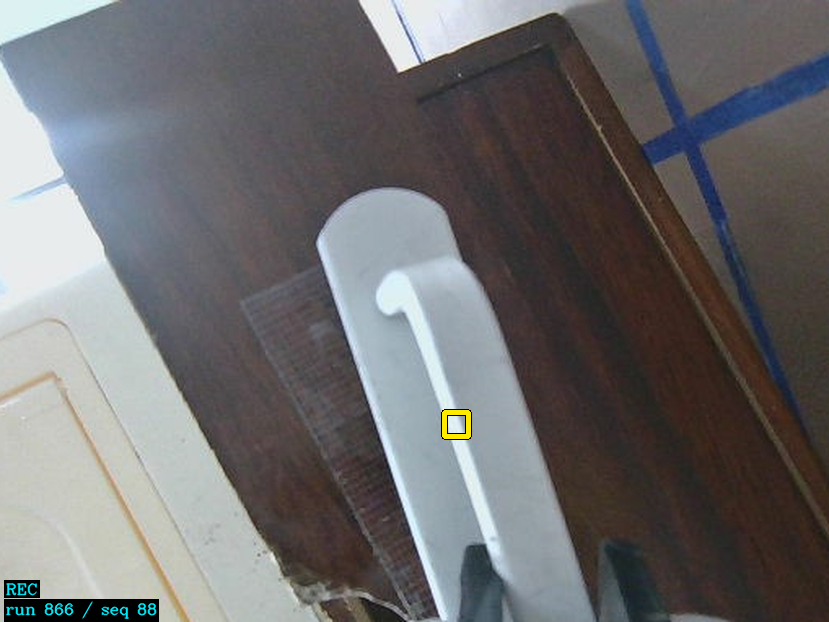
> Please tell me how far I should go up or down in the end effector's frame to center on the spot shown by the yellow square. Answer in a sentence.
That's 3.6 centimetres up, gripper frame.
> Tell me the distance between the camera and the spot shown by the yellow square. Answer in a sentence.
I'd say 13.9 centimetres.
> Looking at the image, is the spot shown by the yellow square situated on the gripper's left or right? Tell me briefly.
Left, I think.
